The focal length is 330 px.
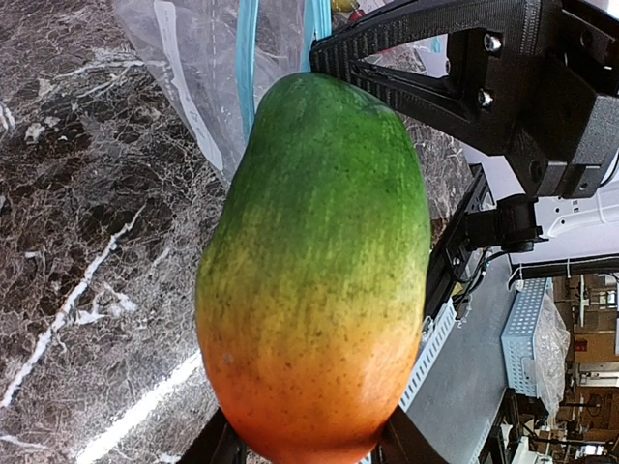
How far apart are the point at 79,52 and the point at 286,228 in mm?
244

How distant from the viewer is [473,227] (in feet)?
1.63

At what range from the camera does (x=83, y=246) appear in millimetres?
186

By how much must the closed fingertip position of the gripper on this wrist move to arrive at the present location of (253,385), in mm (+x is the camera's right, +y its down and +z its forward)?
(-13, -21, -26)

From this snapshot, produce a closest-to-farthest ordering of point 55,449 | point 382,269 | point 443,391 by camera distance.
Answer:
point 382,269, point 55,449, point 443,391

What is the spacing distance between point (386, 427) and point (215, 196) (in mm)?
215

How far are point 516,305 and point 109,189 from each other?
0.83 metres

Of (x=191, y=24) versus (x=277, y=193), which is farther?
(x=191, y=24)

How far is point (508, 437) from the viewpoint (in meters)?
0.67

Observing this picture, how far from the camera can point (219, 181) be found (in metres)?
0.26

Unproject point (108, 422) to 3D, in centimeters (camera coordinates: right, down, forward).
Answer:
(-13.2, 13.0, 17.5)

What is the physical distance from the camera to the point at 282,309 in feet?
0.22

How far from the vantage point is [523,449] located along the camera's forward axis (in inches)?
26.91

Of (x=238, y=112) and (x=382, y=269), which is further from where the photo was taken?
(x=238, y=112)

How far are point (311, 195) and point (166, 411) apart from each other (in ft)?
0.70

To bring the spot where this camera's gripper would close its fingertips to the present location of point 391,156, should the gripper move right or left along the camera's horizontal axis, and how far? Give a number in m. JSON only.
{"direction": "right", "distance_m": 0.020}

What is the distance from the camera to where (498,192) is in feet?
2.25

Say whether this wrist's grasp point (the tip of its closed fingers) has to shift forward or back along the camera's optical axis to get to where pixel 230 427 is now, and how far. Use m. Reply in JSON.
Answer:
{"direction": "back", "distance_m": 0.019}

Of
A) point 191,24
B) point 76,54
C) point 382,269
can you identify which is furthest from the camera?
point 191,24

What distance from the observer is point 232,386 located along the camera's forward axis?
69 mm

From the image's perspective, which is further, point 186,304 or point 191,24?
point 191,24

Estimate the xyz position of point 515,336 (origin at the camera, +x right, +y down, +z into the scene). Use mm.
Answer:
(465, 224, 592)

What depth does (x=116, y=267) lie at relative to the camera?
19.9cm

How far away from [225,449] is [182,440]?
186 millimetres

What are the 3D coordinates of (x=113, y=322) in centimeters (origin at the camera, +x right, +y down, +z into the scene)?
(-12.5, 5.9, 19.2)

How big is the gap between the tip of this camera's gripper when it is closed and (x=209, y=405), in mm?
170

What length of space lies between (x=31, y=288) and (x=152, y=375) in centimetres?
10.2
